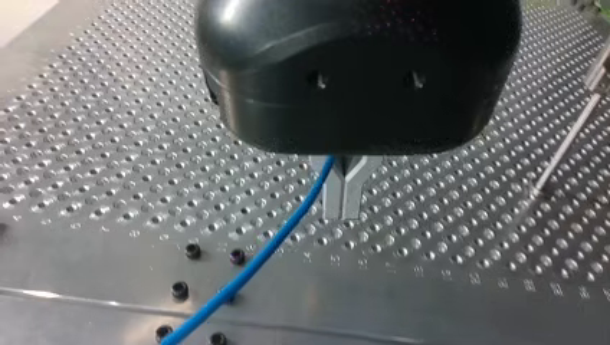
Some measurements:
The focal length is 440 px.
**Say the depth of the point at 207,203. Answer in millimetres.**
Roughly 331 mm.

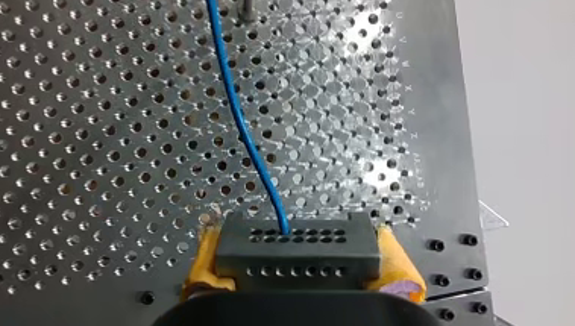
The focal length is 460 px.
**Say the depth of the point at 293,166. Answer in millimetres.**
Roughly 372 mm.

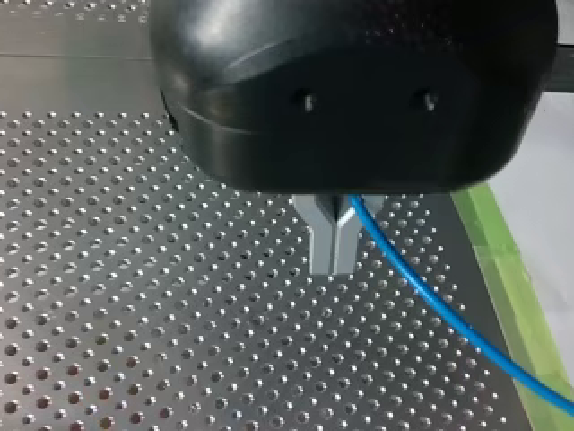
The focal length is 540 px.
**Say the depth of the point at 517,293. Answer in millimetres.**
Roughly 513 mm.

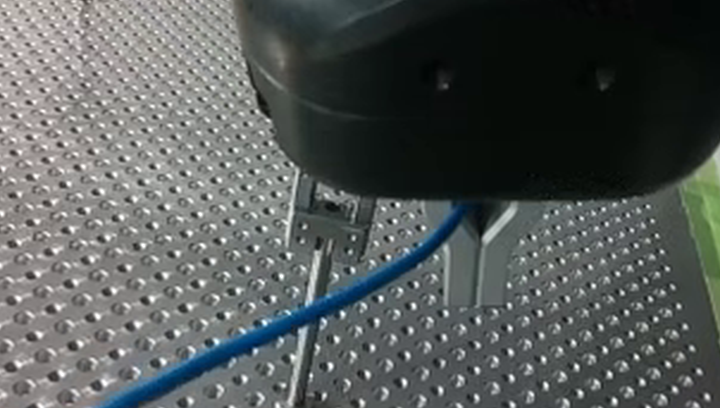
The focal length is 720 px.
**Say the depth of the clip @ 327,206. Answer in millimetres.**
Roughly 282 mm.

